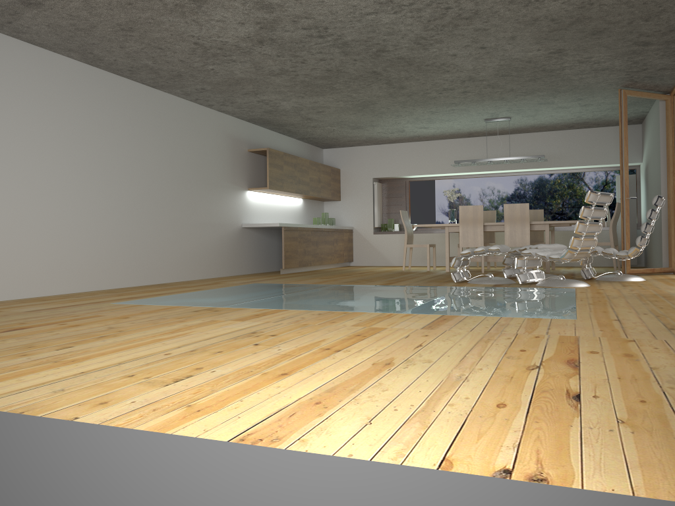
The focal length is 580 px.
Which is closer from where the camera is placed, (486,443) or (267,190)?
(486,443)

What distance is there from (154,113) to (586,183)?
770 centimetres

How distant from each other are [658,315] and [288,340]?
7.92 feet

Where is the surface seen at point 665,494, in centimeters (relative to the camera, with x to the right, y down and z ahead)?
(63, 50, 112)

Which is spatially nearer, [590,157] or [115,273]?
[115,273]

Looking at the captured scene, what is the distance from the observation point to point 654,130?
7778mm

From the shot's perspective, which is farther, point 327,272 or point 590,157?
point 590,157

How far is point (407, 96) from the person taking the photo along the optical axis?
7896 mm

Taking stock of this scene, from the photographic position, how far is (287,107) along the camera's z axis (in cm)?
846

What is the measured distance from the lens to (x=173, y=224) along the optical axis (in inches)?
299

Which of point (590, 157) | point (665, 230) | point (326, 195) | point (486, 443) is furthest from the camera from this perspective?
point (326, 195)

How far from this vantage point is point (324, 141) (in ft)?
37.3

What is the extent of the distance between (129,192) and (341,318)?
410cm

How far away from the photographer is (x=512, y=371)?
2182 millimetres

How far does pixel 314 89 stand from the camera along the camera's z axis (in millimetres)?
7488

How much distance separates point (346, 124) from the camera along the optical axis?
969 cm

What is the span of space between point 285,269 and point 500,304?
526 cm

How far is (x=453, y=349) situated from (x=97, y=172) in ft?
16.6

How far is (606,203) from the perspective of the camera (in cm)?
602

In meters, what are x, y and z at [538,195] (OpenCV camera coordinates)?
(3.81, -0.76, 11.06)

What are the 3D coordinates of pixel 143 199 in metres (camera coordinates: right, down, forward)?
(-2.35, -0.44, 7.09)

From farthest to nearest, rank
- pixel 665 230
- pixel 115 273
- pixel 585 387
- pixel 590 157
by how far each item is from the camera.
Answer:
pixel 590 157
pixel 665 230
pixel 115 273
pixel 585 387

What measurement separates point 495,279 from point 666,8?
10.1 feet
